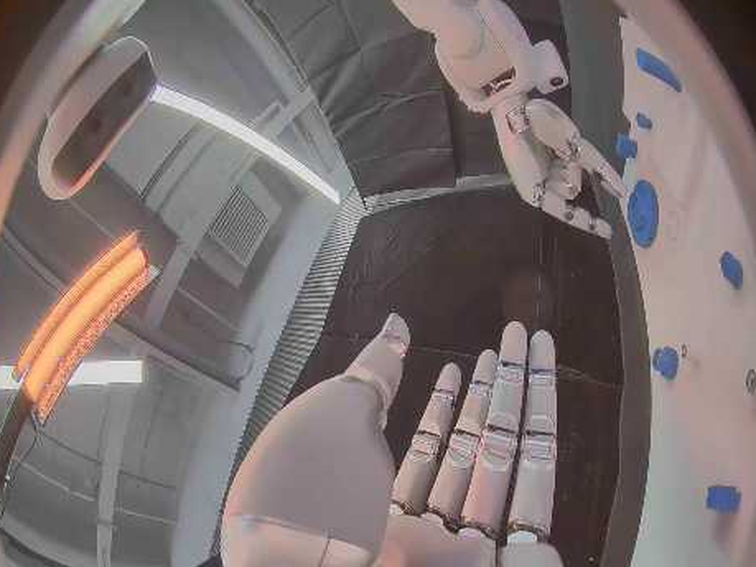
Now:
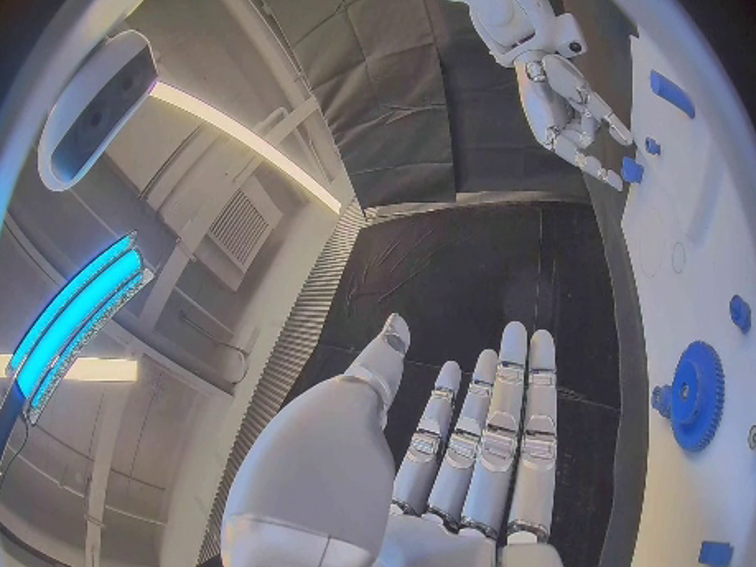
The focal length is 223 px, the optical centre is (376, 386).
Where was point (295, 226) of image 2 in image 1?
[295, 219]
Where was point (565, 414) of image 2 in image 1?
[569, 393]
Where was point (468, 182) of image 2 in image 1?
[468, 166]
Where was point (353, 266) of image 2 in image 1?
[354, 255]
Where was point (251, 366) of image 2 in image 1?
[256, 361]
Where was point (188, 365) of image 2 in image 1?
[193, 363]
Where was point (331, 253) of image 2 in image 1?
[333, 243]
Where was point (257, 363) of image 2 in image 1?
[262, 357]
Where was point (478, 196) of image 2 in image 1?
[478, 180]
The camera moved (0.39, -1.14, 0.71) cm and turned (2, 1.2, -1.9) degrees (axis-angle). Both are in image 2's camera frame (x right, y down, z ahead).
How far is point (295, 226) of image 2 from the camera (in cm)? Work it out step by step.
In image 1: (295, 219)
Lens distortion: too large to triangulate
Estimated depth ≈ 218.5 cm
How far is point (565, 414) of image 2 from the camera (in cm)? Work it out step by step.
In image 1: (569, 393)
Lens distortion: too large to triangulate
Estimated depth ≈ 54.3 cm
